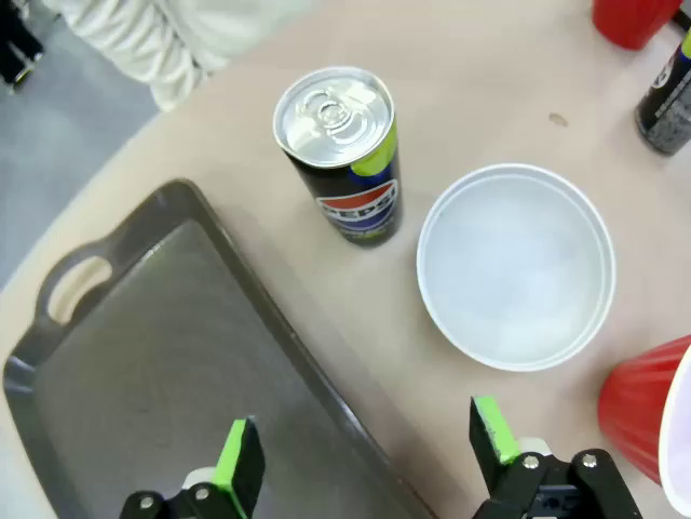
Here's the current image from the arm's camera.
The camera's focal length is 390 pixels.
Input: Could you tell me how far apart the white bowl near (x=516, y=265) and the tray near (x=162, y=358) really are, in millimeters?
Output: approx. 254 millimeters
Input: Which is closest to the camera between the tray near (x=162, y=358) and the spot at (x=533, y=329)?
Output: the spot at (x=533, y=329)
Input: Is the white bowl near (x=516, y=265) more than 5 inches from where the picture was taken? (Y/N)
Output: Y
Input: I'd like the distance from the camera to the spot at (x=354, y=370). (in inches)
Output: approx. 9.4 inches
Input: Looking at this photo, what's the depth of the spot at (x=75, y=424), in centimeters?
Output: approx. 26.1 centimeters
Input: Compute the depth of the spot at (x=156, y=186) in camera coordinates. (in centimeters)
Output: approx. 29.8 centimeters
